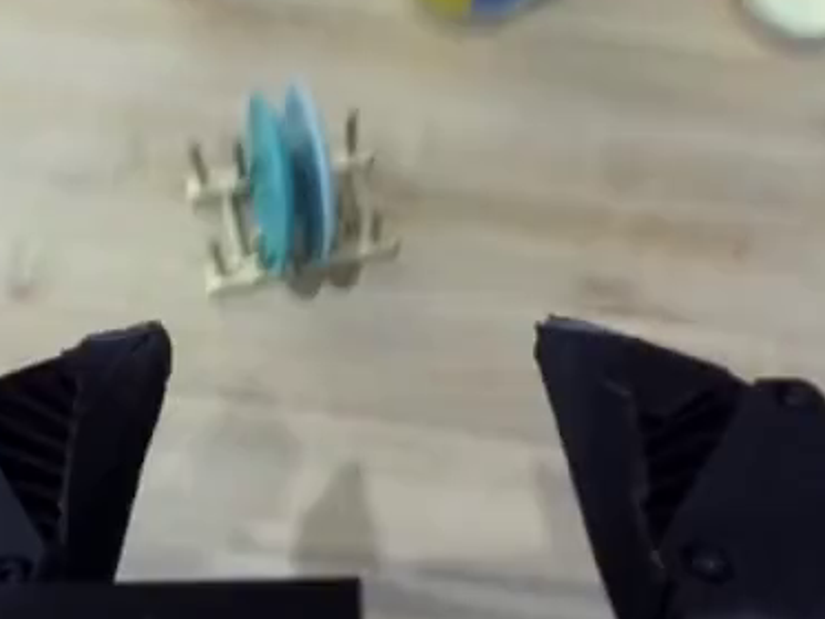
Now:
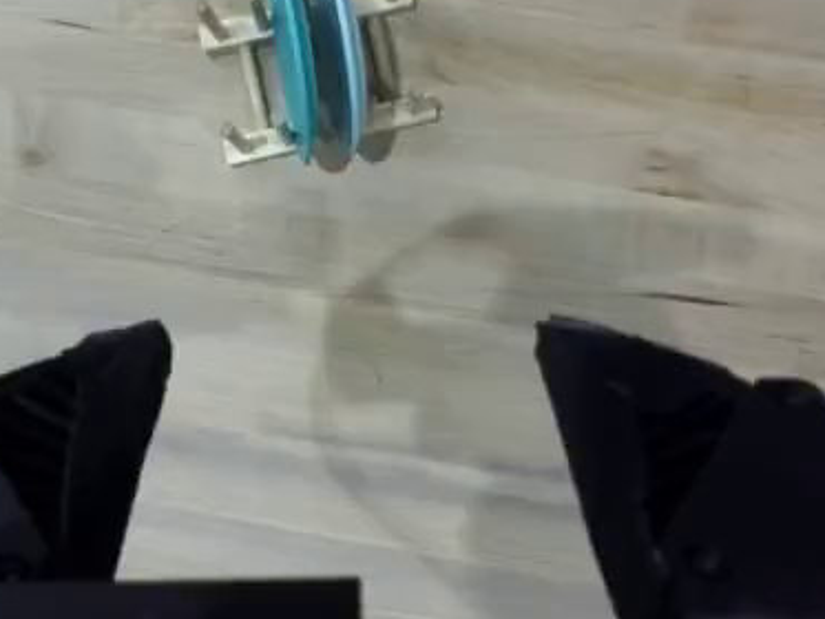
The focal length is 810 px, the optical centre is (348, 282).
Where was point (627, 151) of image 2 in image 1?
[565, 278]
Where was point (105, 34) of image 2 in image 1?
[101, 190]
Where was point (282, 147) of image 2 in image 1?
[258, 271]
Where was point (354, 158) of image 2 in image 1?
[324, 283]
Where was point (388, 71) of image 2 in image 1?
[351, 215]
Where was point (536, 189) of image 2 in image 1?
[488, 312]
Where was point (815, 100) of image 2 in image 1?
[717, 235]
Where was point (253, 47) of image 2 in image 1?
[233, 195]
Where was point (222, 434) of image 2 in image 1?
[191, 559]
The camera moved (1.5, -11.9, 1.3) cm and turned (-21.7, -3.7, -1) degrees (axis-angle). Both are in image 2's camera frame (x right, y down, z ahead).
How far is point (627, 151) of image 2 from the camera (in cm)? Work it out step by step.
In image 1: (565, 278)
Lens distortion: small
Without the rotation = (565, 278) rotated by (21.7, 3.7, 1) degrees = (645, -44)
Parallax in y = -44 - 151 = -195 px
Pixels from centre = -44 - 282 = -326 px
Depth = (focal length · move down - pixels from centre · move ahead) / parallax = (810 · (-11.9) - (-326) · 1.3) / (-195) = (-9639 - (-423.8)) / (-195) = -9215.2 / (-195) = 47.3 cm
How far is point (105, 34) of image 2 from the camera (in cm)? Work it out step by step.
In image 1: (101, 190)
Lens distortion: small
Without the rotation = (101, 190) rotated by (21.7, 3.7, 1) degrees = (135, -151)
Parallax in y = -151 - 34 = -185 px
Pixels from centre = -151 - 282 = -433 px
Depth = (focal length · move down - pixels from centre · move ahead) / parallax = (810 · (-11.9) - (-433) · 1.3) / (-185) = (-9639 - (-562.9)) / (-185) = -9076.1 / (-185) = 49.1 cm
